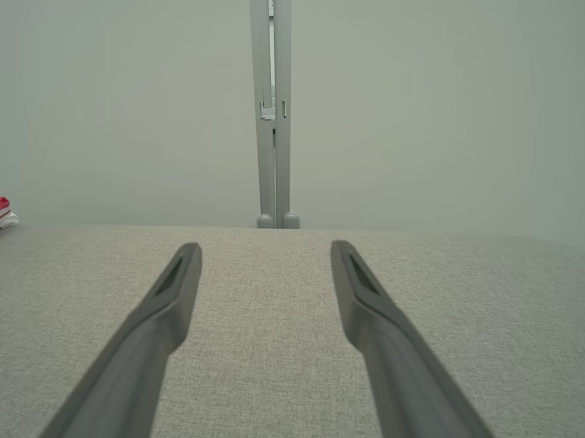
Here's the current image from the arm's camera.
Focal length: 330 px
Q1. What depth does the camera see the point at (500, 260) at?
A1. 40.4 cm.

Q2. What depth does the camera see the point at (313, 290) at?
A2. 32.7 cm.

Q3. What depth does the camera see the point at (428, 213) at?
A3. 73.0 cm.

